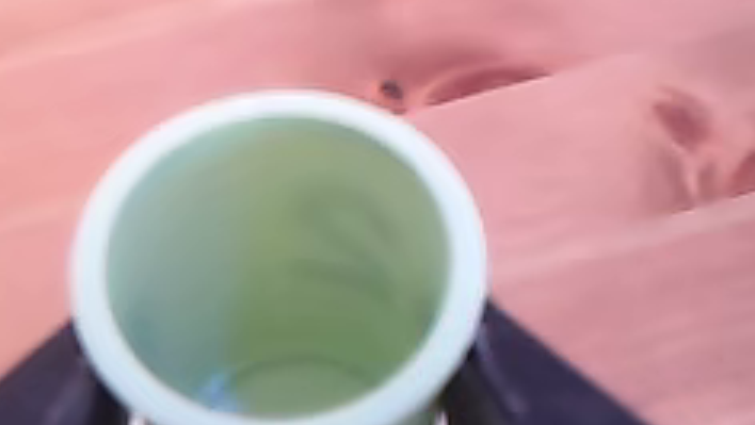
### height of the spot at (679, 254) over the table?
0.0 centimeters

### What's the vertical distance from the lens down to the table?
26.7 centimeters

